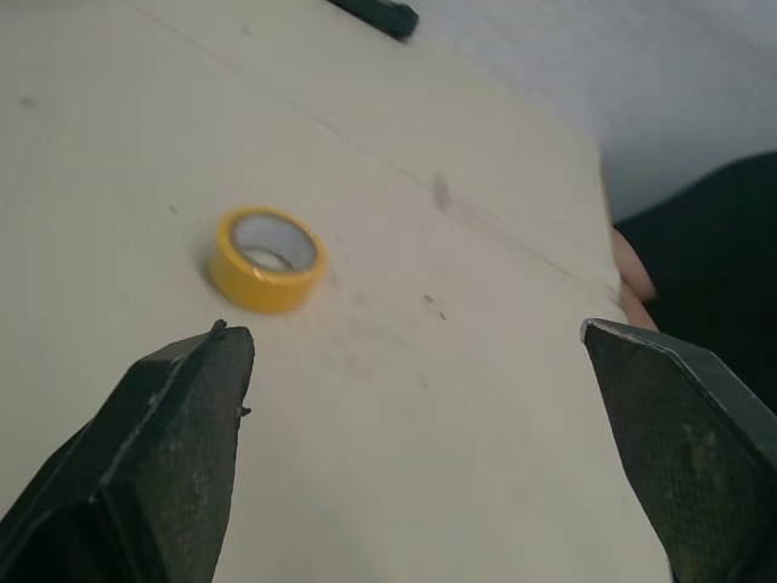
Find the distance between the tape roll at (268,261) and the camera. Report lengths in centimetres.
roughly 20.2 cm

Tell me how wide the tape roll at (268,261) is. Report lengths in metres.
roughly 0.043 m

